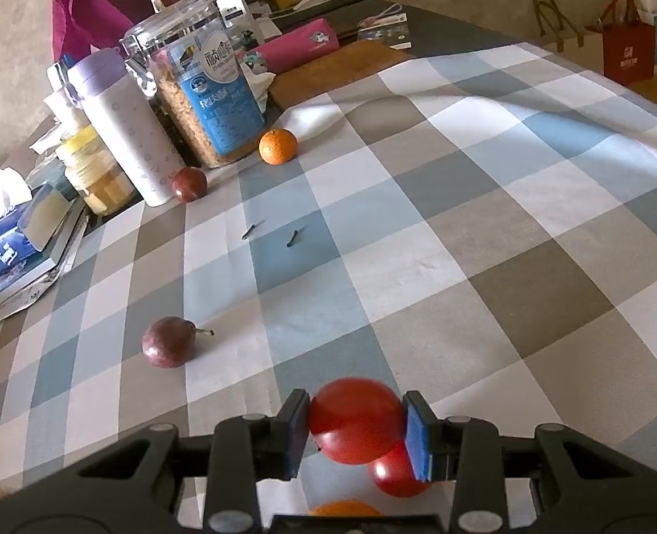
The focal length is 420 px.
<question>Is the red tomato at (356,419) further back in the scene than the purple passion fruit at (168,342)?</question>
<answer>no</answer>
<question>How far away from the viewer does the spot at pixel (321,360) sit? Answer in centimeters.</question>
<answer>23.7cm</answer>
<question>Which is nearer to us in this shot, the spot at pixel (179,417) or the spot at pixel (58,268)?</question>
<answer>the spot at pixel (179,417)</answer>
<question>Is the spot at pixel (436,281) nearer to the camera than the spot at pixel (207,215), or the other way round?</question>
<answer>the spot at pixel (436,281)</answer>
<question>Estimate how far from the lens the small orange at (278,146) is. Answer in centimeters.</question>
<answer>39.4cm</answer>
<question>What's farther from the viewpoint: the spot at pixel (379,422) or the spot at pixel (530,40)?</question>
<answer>the spot at pixel (530,40)</answer>
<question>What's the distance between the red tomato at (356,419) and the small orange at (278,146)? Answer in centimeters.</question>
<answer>32.2cm</answer>
